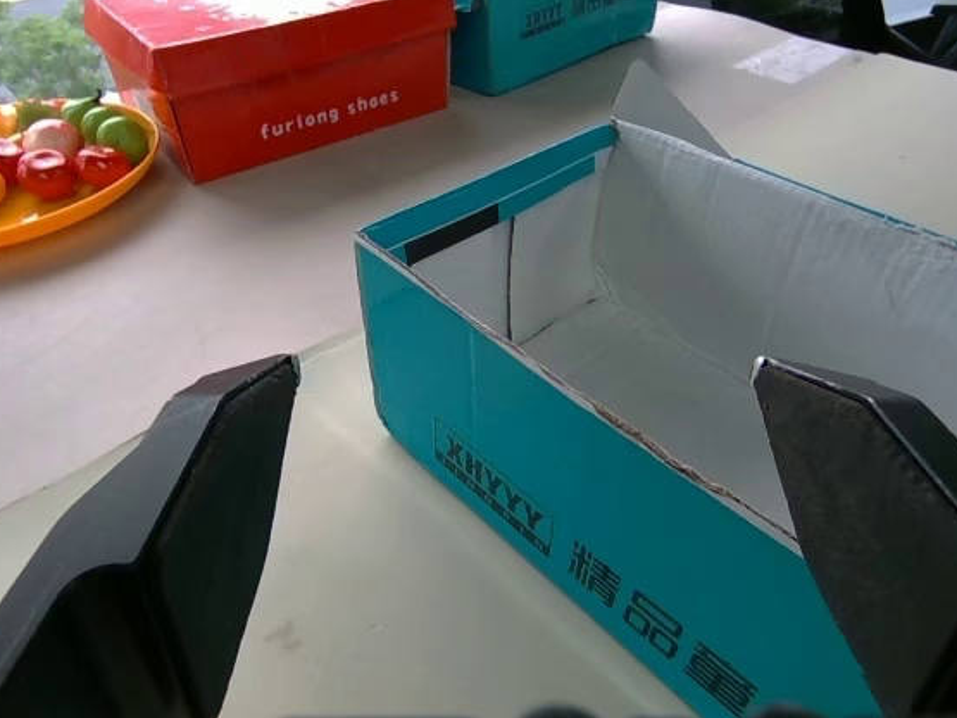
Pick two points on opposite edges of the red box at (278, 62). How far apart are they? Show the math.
True size ≈ 22.7 cm
Edges: (121, 91), (449, 32)
Size in pixels = sqrt((449 - 121)^2 + (91 - 32)^2) = 333 px
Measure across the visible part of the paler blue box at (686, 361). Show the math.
True size ≈ 15.9 cm
Edges: (553, 580), (796, 182)
Size in pixels = sqrt((796 - 553)^2 + (580 - 182)^2) = 466 px
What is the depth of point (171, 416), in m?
0.075
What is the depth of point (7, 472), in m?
0.265
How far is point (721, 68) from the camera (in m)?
0.571
